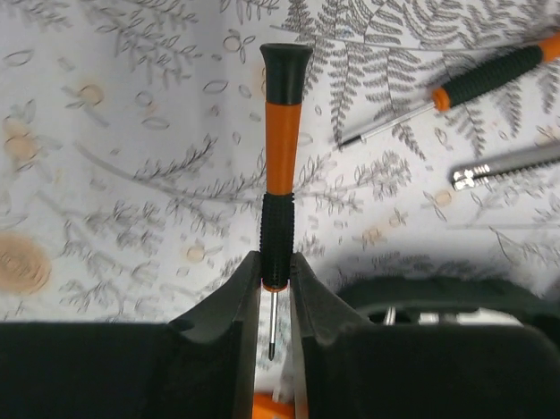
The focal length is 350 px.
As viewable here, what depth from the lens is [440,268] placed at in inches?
7.92

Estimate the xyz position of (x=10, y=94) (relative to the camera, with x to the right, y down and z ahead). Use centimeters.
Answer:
(-11.5, -4.9, 14.8)

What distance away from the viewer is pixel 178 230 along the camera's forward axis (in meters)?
0.179

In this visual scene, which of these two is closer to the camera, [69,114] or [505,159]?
[69,114]

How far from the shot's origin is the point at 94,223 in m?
0.175

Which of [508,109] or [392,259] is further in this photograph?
[392,259]

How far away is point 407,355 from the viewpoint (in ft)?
0.105

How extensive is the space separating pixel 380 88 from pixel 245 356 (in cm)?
13.0

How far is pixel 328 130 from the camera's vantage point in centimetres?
16.4

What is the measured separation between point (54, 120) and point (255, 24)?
9.7 centimetres

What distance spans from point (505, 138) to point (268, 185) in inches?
5.07

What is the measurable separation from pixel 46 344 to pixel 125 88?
142 millimetres

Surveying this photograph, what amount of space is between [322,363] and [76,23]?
0.159 metres

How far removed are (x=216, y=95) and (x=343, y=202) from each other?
0.081 m

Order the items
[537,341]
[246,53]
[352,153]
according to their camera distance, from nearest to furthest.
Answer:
1. [537,341]
2. [246,53]
3. [352,153]

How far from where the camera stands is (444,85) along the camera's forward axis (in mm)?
152

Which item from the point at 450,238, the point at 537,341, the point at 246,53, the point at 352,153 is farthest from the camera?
the point at 450,238

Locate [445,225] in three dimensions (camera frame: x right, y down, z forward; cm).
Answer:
(9.1, 0.9, 19.0)

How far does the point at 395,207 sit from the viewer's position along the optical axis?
0.183 m

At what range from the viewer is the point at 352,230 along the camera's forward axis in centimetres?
18.7

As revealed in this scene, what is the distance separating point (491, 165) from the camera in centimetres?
17.7

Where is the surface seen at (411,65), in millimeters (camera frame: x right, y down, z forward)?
(59, -64, 155)
